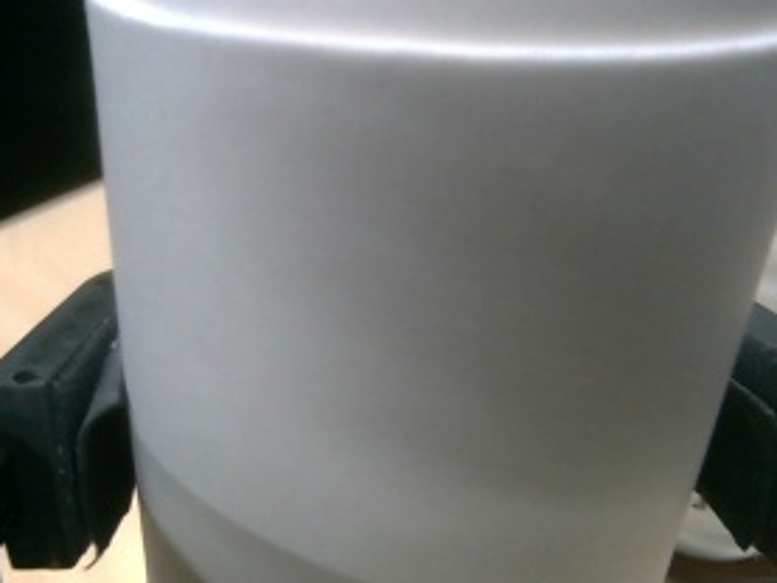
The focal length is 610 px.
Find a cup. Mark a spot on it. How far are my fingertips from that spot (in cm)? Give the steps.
Where the fingertips would meet: at (386, 287), depth: about 11.2 cm
Cup: at (447, 264), depth: about 4.4 cm
Ahead = object depth - fingertip depth = 4.4 - 11.2 = -6.8 cm
Right of the fingertips: about -0.1 cm
Down from the fingertips: about -0.6 cm
Total distance = sqrt(ahead^2 + right^2 + down^2) = sqrt((-6.8)^2 + (-0.1)^2 + (-0.6)^2) = 6.8 cm
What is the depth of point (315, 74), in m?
0.040
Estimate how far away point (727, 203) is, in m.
0.046
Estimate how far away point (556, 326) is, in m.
0.047
